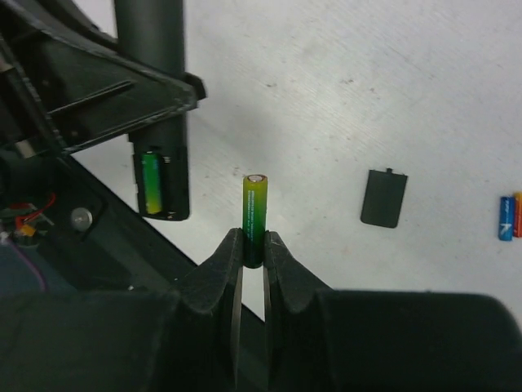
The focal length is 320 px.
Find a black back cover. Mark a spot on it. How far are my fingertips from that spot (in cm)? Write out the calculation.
Where the fingertips would meet: at (252, 235), depth: about 14.9 cm
Black back cover: at (383, 198), depth: about 32.9 cm
Forward = object depth - fingertip depth = 32.9 - 14.9 = 18.0 cm
Right of the fingertips: about 13.0 cm
Down from the fingertips: about -1.5 cm
Distance = sqrt(forward^2 + right^2 + down^2) = sqrt(18.0^2 + 13.0^2 + (-1.5)^2) = 22.3 cm
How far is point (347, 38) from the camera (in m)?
0.325
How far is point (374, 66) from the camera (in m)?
0.323
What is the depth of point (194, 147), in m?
0.371
